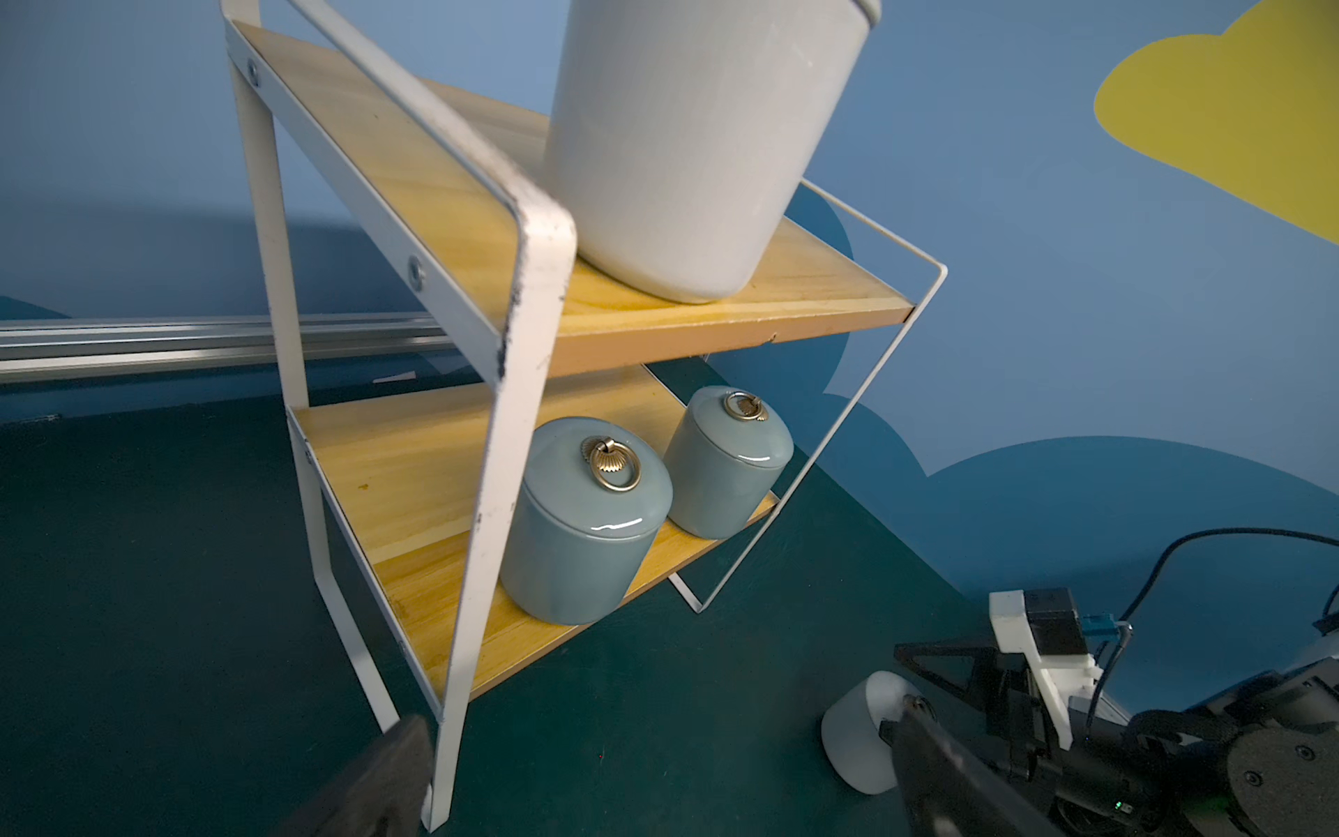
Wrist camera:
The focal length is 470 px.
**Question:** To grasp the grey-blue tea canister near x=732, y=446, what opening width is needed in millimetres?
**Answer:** ~69 mm

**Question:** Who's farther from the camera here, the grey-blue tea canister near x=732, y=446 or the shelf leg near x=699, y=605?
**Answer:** the shelf leg

